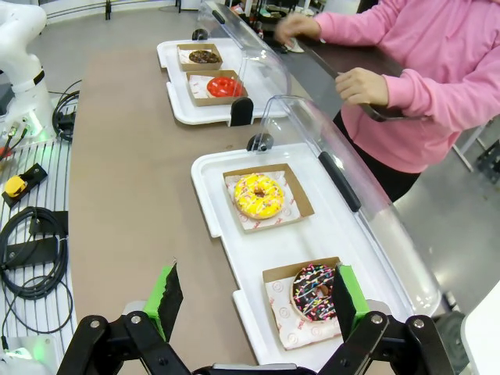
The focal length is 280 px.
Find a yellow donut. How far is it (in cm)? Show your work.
Position in the image: (259, 197)
Opposite edges: (234, 196), (283, 196)
Apparent size = 283 - 234 = 49 px
Physical size ≈ 9.1 cm
Depth = focal length · physical size / apparent size = 280 · 9.1 / 49 = 52.0 cm
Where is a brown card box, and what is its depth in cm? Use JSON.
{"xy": [302, 202], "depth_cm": 53.3}
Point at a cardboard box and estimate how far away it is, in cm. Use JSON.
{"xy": [188, 66], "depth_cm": 76.5}
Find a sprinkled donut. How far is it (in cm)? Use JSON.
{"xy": [313, 283], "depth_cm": 41.9}
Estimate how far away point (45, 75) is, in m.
2.000
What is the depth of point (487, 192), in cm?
231.2
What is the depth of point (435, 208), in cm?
198.7
